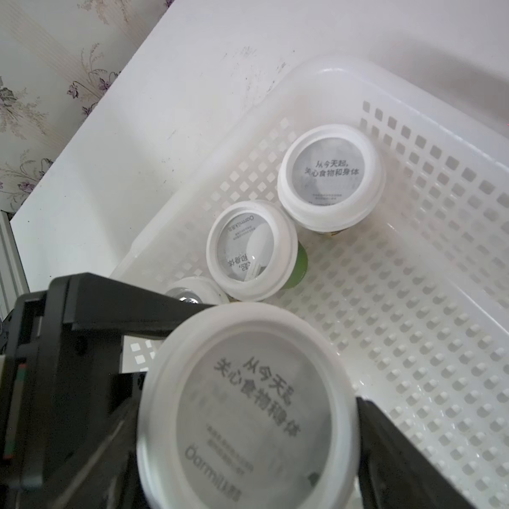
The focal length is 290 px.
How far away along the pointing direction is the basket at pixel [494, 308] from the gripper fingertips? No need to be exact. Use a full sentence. The basket at pixel [494, 308] lies ahead of the gripper tips, along the gripper axis, by 10 cm.
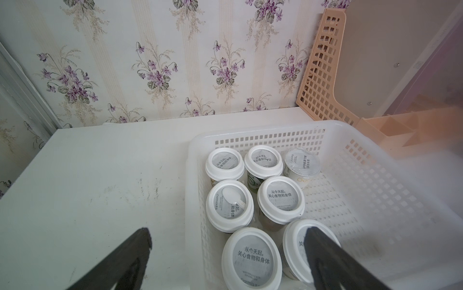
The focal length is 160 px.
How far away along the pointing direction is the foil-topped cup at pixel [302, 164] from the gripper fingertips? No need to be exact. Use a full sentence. The foil-topped cup at pixel [302, 164] lies ahead of the gripper tips, along the gripper axis, by 21 cm.
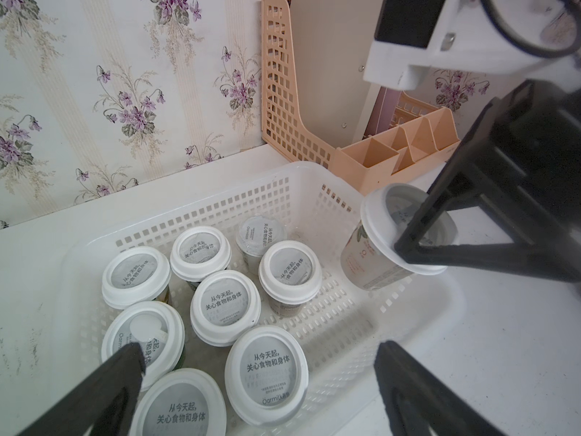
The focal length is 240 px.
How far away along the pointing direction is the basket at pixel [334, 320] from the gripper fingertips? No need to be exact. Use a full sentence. The basket at pixel [334, 320] lies ahead of the gripper tips, along the gripper axis, by 16 cm.
